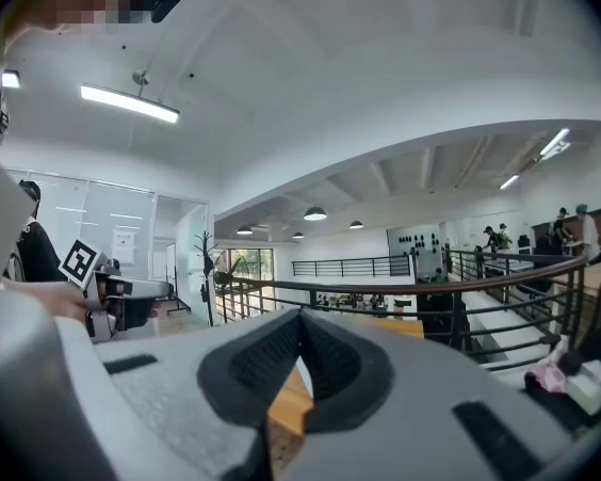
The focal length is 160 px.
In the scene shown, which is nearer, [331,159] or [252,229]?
[331,159]

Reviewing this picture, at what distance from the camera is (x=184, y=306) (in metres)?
3.315

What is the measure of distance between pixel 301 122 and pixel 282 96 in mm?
715

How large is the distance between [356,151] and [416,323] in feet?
4.813

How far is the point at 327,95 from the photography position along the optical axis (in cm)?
150.8

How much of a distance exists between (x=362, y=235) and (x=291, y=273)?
3.936m

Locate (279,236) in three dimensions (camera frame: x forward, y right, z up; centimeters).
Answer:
(671.4, -87.7, 17.6)

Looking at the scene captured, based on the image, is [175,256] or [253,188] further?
[175,256]

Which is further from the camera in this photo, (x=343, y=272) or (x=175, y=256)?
(x=343, y=272)

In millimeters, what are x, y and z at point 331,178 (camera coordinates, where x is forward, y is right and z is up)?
(4648, 957, 1886)

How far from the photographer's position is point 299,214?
7.423 meters

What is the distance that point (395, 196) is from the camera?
5827 mm

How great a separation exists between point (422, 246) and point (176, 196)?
845.9 centimetres

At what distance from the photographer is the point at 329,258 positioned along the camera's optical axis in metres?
7.567

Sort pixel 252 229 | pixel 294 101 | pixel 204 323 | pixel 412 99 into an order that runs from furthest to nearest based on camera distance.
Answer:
pixel 252 229 → pixel 204 323 → pixel 294 101 → pixel 412 99

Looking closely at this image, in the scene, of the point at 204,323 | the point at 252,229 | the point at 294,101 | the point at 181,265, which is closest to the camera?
the point at 294,101

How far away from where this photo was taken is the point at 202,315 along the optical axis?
2754 mm

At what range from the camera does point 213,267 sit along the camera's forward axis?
239.4 cm

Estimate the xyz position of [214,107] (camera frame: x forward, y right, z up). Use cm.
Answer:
(188.5, -135.6, 206.9)

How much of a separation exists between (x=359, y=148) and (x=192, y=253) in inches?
132.27

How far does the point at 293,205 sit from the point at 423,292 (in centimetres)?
595.4

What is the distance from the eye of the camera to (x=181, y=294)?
333.9 cm

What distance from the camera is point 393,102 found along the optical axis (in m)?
1.079
